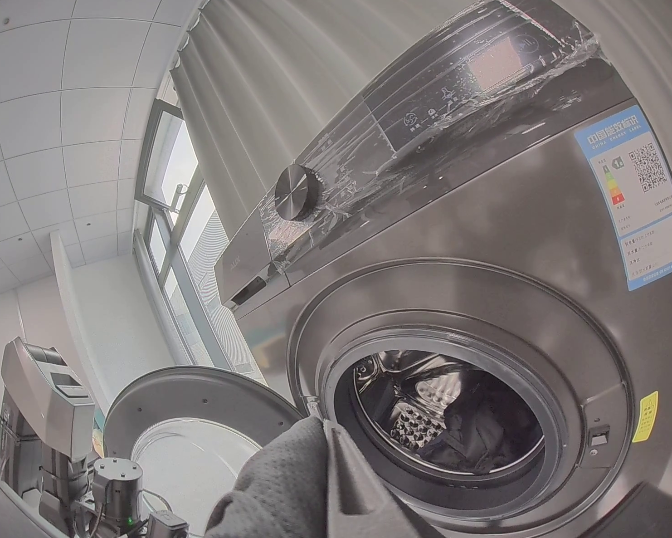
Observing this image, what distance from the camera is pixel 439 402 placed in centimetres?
50.2

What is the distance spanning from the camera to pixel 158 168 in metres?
2.115

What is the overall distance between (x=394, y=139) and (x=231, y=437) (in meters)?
0.442

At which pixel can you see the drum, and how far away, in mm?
(450,418), 390 mm

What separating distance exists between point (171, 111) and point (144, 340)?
3132 mm

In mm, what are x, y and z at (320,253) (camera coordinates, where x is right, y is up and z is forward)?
(-16, 17, 252)

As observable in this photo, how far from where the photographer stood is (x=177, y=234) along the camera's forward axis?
230.0 centimetres

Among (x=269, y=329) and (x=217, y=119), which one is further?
(x=217, y=119)

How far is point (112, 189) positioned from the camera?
200.2 cm

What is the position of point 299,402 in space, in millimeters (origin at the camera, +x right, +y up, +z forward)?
(-62, -235, 370)

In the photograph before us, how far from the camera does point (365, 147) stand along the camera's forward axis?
193mm

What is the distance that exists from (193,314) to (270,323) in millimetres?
2532

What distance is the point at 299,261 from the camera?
10.80 inches

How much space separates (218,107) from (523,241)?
152.9 centimetres

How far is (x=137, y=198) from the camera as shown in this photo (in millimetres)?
2259

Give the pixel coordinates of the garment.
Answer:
(273, 504)

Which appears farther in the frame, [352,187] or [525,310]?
[352,187]

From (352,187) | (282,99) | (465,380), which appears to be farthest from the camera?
(282,99)

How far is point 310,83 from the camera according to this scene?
30.52 inches
